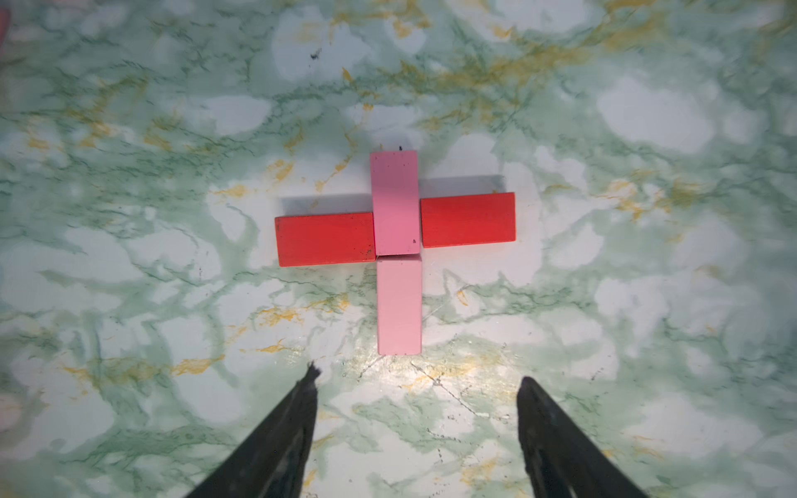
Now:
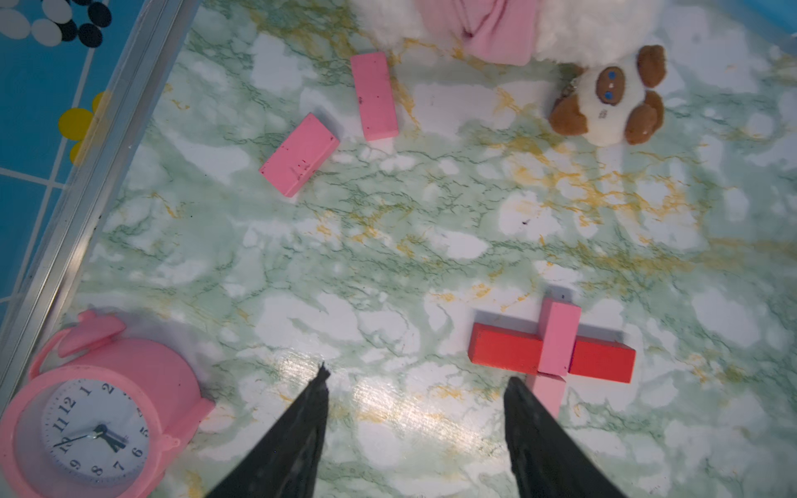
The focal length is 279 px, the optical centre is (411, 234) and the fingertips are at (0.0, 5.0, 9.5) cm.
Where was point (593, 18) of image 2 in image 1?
out of view
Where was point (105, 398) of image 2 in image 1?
out of view
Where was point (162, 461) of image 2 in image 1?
out of view
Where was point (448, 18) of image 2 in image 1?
out of view
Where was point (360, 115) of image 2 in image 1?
out of view
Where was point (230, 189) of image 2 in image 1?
out of view
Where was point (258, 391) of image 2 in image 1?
[37, 370]
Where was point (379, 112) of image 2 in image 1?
out of view
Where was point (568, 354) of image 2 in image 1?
[415, 222]
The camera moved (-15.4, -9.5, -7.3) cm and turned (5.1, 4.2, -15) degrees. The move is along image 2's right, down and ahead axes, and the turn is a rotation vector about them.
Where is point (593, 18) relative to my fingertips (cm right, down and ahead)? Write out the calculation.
In image 1: out of view, so can't triangulate
Depth by eye ≈ 16.0 cm
Right of the camera ≈ 10.5 cm
Down from the camera ≈ -11.7 cm
Offset = (right, down, depth) - fingertips = (10.5, -11.7, 16.0) - (0.0, 5.0, 9.5) = (10.5, -16.7, 6.5) cm
Would closing now pinch that exact spot? no
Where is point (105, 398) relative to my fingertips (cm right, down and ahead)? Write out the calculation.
In image 1: out of view, so can't triangulate
Depth by eye ≈ 20.0 cm
Right of the camera ≈ -22.0 cm
Down from the camera ≈ 11.0 cm
Offset = (right, down, depth) - fingertips = (-22.0, 11.0, 20.0) - (0.0, 5.0, 9.5) = (-22.0, 6.0, 10.5) cm
Would closing now pinch that exact spot? no
